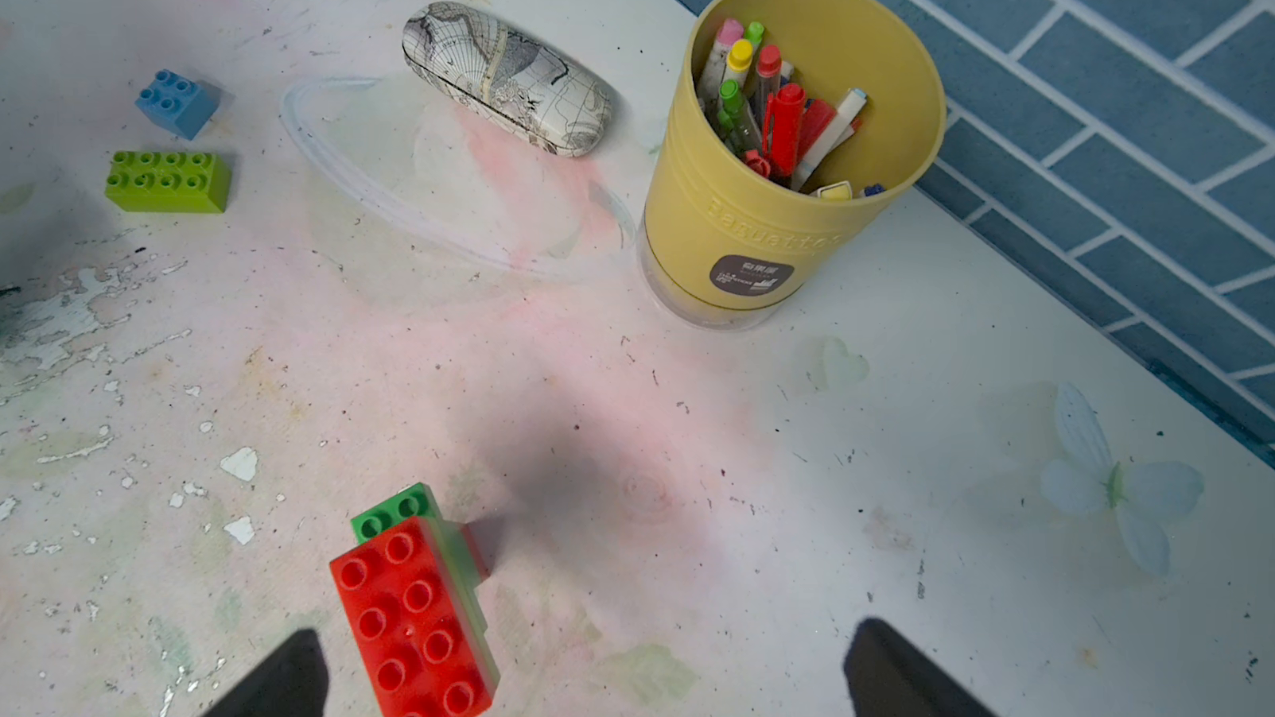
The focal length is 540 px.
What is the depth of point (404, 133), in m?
0.407
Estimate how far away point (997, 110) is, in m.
0.366
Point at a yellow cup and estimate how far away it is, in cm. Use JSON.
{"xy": [755, 219], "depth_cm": 24.3}
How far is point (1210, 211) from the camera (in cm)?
32.1
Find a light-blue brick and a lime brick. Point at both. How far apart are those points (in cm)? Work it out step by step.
Light-blue brick: at (180, 102), depth ≈ 37.8 cm
Lime brick: at (168, 180), depth ≈ 35.7 cm
Offset in the image plane ≈ 5.7 cm
Depth offset = 37.8 − 35.7 = 2.1 cm
Distance = √(offset in the image plane² + depth offset²) = √(5.7² + 2.1²) = 6.1 cm
